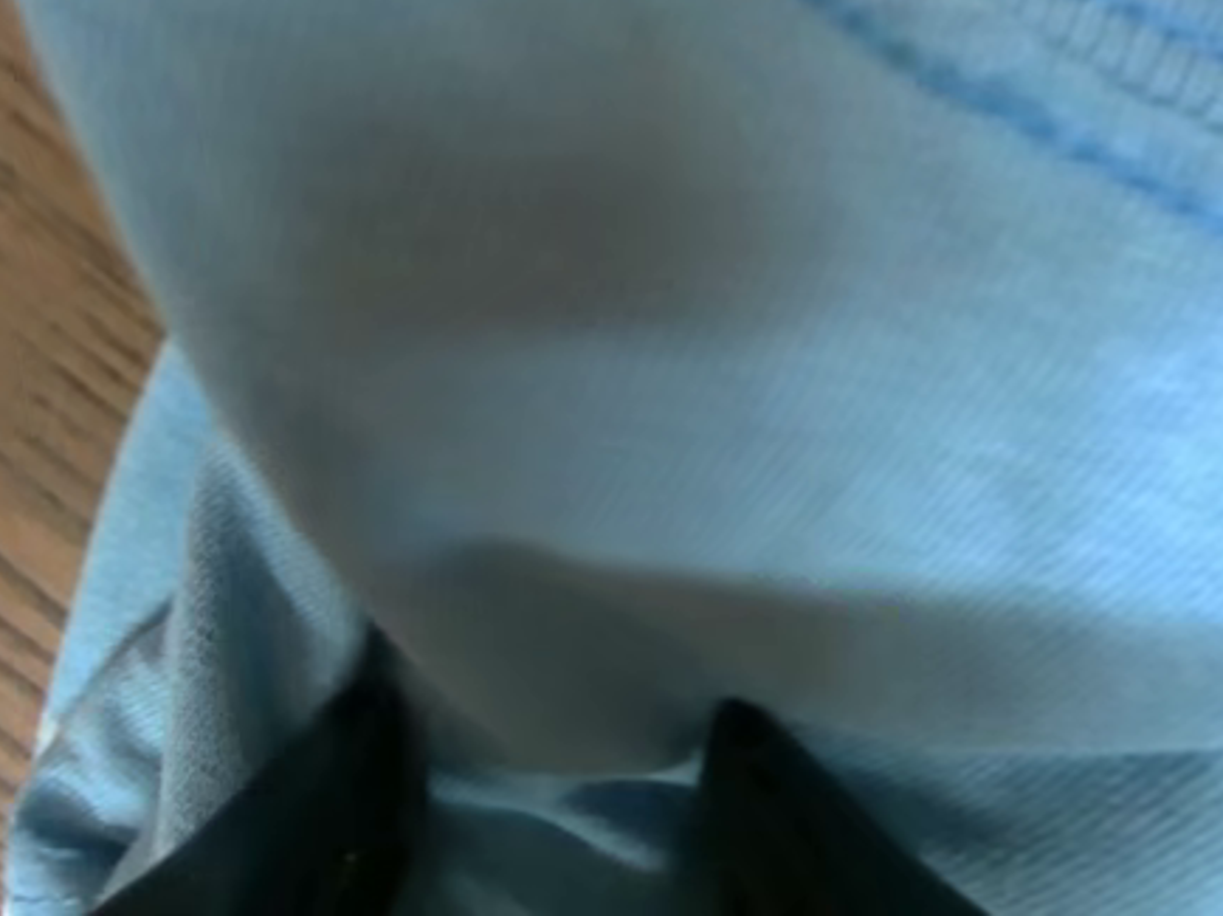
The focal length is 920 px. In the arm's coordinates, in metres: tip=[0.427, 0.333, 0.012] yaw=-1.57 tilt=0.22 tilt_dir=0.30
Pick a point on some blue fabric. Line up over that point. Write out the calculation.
Blue fabric: at (801, 269)
Where the gripper would land: (552, 707)
Offset right in the picture ≈ 0.024 m
Offset up in the picture ≈ 0.048 m
Picture right, in the arm's axes = (cos(yaw), sin(yaw)) = (cos(-1.57), sin(-1.57)) = (0.001, -1.000)
Picture up, in the arm's axes = (-sin(yaw), cos(yaw)) = (1.000, 0.001)
Move = offset right × picture right + offset up × picture up = 0.024 × (0.001, -1.000) + 0.048 × (1.000, 0.001) = (0.048, -0.024) m
Target = tip + move = (0.427, 0.333) + (0.048, -0.024) = (0.475, 0.309) m
Length of the move = √(0.048² + (-0.024)²) = 0.054 m
Already lined up (within 0.02 m)? 0.054 ≥ 0.02, so no
